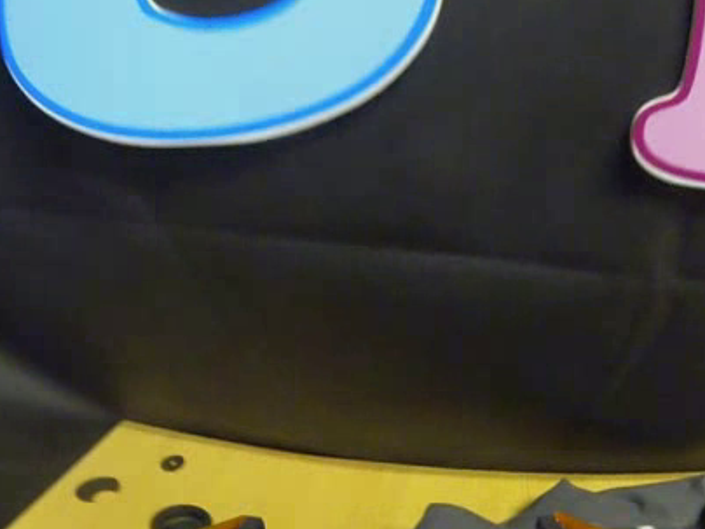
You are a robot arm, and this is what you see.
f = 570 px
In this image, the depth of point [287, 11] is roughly 27.4cm.
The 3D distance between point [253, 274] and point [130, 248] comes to 9.5cm.
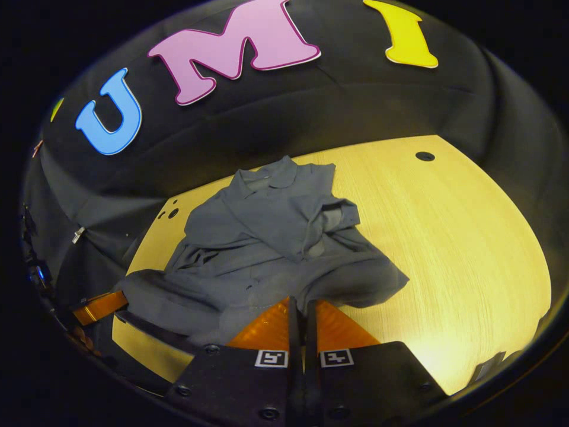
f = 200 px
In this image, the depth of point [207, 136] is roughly 46.1cm.
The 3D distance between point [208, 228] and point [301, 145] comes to 36.0cm.
